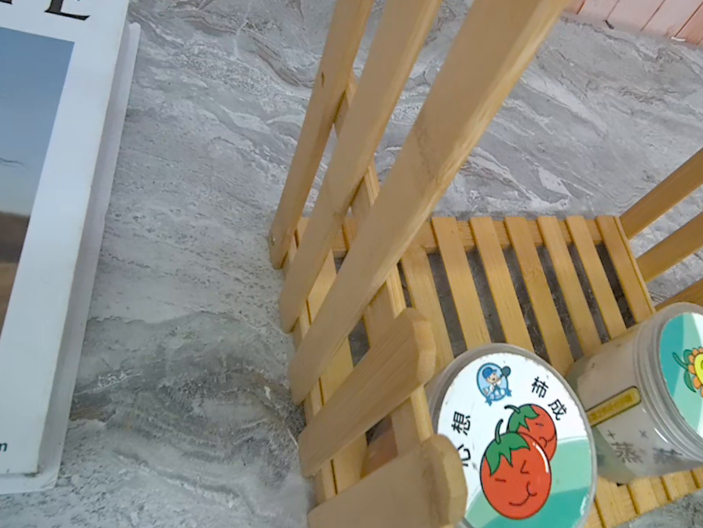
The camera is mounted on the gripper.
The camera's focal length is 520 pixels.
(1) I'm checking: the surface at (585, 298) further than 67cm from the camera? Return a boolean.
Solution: False
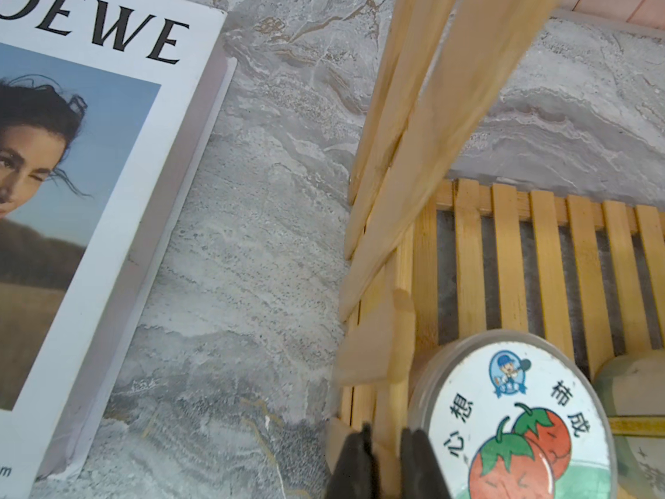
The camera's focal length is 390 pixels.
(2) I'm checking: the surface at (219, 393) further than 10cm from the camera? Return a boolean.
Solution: True
